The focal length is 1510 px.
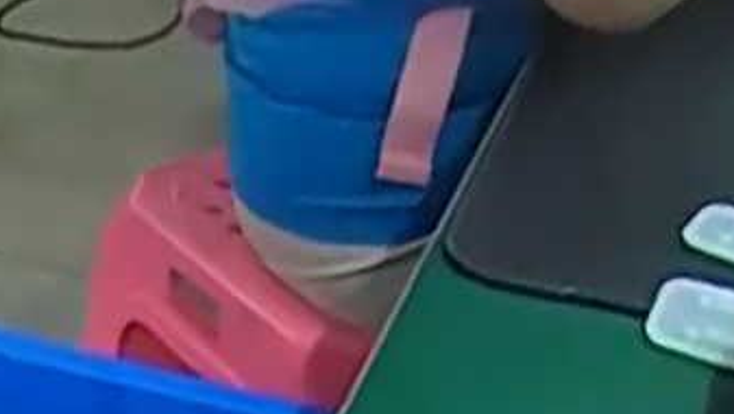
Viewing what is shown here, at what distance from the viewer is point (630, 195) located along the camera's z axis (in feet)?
2.341

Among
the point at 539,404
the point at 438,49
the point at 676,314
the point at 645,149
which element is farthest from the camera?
the point at 438,49

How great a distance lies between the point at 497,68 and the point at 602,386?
1.178 feet

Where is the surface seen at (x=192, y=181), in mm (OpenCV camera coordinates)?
(-140, -20, 1214)

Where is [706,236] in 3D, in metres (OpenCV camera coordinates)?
(0.150, 0.013, 0.687)

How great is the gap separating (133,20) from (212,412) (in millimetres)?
558

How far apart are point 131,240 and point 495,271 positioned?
1.726ft

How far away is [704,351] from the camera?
606 millimetres

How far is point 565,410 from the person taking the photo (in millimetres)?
559

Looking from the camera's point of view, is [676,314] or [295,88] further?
[295,88]

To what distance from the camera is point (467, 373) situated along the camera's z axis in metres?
0.566

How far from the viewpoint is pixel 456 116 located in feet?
2.980

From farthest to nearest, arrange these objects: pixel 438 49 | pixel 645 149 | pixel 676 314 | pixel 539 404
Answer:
pixel 438 49 → pixel 645 149 → pixel 676 314 → pixel 539 404

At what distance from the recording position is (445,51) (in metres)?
0.892

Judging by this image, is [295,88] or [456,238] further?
[295,88]

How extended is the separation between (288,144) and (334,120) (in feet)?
0.156

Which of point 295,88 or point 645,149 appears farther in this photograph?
point 295,88

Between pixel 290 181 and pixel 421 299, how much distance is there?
331 mm

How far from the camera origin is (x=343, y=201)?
3.019 ft

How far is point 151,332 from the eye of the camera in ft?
3.680

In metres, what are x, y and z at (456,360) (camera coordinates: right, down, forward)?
(0.034, 0.058, 0.574)

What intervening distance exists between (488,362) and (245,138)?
457 millimetres

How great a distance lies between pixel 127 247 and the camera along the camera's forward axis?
1118 mm
